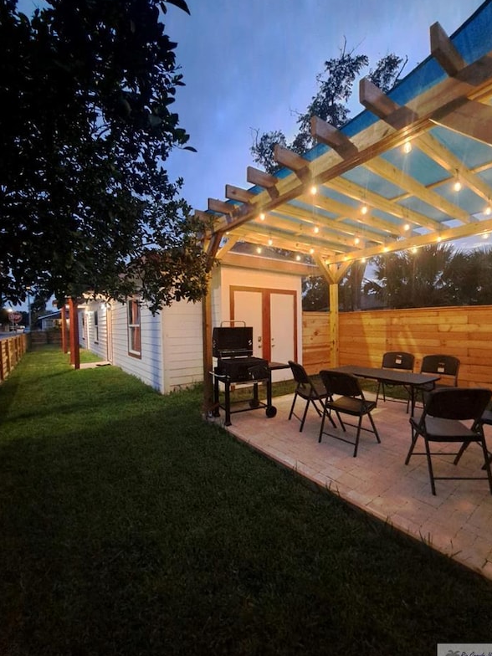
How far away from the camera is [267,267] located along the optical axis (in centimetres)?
653

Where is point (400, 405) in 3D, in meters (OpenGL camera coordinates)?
(2.68, -1.35, -5.03)

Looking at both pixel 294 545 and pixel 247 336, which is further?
pixel 247 336

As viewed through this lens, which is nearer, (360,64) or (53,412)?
(53,412)

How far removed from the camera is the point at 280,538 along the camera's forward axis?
1984mm

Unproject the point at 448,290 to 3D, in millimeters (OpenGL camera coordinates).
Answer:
(6804, 1247, -9689)

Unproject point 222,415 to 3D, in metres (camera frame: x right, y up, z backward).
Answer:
(-0.37, -1.41, -4.71)

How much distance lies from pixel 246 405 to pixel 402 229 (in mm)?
4118

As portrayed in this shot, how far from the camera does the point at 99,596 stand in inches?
64.0

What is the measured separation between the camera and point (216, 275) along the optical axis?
20.0 feet

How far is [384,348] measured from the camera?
6979 millimetres

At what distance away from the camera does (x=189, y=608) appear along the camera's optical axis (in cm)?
153

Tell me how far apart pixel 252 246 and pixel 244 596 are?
7.06 meters

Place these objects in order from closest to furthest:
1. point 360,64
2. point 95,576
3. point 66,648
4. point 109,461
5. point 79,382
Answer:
point 66,648, point 95,576, point 109,461, point 79,382, point 360,64

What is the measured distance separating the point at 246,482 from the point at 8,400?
563 cm

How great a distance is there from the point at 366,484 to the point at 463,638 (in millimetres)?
1234

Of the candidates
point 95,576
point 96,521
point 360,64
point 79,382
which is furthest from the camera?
point 360,64

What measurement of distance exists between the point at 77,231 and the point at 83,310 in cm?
1763

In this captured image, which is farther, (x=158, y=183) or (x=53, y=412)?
(x=53, y=412)

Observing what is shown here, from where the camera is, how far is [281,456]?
3.16m

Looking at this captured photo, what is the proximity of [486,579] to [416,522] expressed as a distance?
47 cm

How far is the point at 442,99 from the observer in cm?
189

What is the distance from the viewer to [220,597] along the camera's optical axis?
5.18ft
